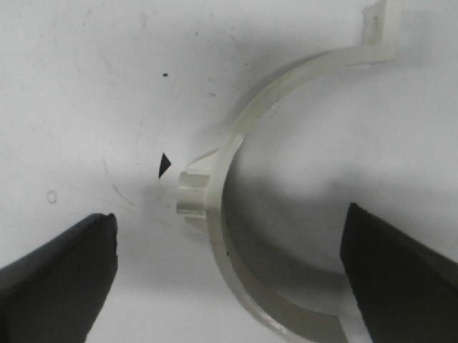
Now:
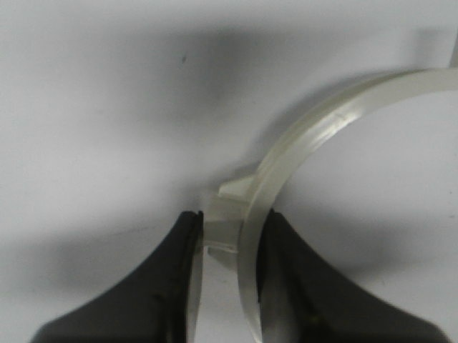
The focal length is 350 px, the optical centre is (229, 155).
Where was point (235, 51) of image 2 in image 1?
out of view
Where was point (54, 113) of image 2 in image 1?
out of view
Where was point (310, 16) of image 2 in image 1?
out of view
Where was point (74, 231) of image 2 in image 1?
out of view
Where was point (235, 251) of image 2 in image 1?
moved
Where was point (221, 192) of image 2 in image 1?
moved
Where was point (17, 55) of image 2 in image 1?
out of view
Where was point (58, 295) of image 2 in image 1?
out of view
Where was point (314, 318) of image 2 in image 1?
on the gripper
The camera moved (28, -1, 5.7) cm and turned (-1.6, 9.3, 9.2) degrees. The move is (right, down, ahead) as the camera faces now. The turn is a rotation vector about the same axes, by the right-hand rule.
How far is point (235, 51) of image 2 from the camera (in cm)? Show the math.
In image 1: out of view, so can't triangulate
Depth by eye ≈ 12.2 cm
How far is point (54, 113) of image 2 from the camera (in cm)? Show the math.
In image 1: out of view, so can't triangulate
Depth by eye ≈ 11.8 cm
